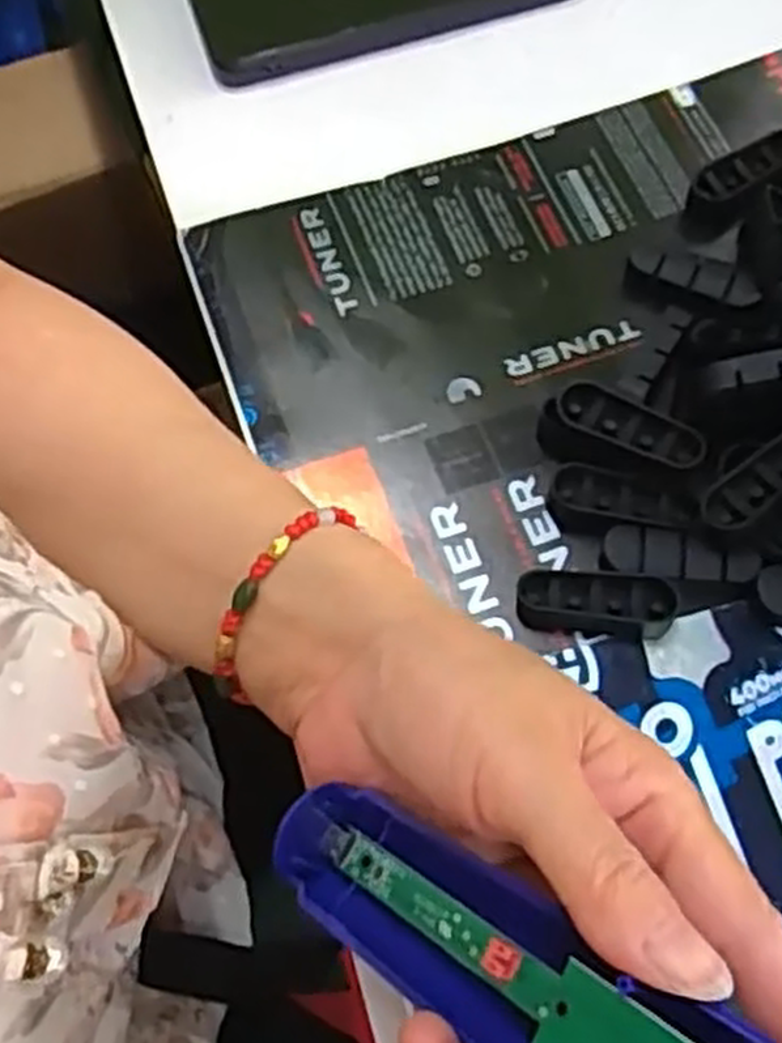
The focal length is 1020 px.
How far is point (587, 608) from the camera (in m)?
0.309
